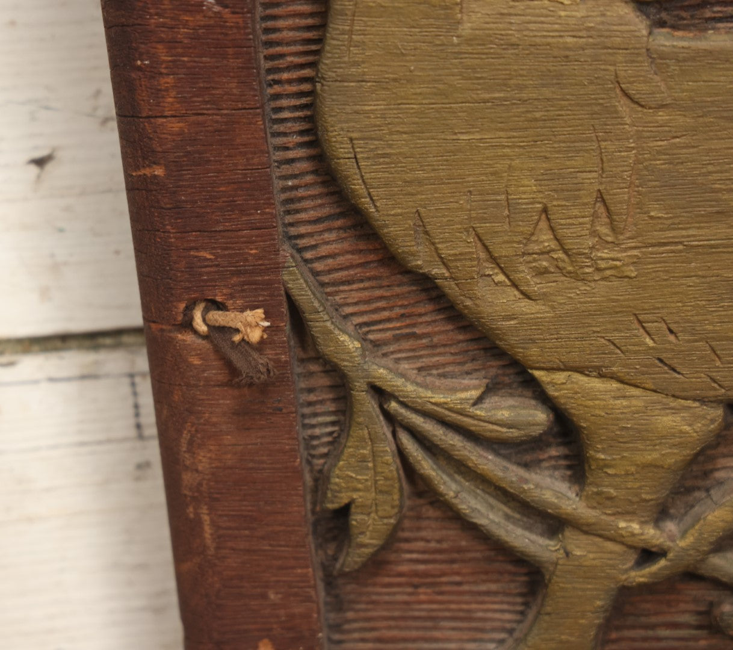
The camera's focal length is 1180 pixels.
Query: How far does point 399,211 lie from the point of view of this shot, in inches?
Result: The distance from the camera to point 399,211 comes out to 8.5 in.
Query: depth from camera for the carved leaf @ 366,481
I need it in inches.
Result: The camera sees the carved leaf @ 366,481 at a depth of 9.1 in.
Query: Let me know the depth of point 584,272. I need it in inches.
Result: The z-distance from the camera to point 584,272 is 8.6 in.
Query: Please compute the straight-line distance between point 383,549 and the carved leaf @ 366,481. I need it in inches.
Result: Point 383,549 and the carved leaf @ 366,481 sit about 0.7 in from each other.
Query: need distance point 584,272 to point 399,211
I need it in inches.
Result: Straight-line distance, point 584,272 to point 399,211: 1.4 in.
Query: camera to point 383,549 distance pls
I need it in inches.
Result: The image puts point 383,549 at a depth of 9.5 in.
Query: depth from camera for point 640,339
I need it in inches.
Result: The estimated depth of point 640,339 from the camera is 8.7 in.
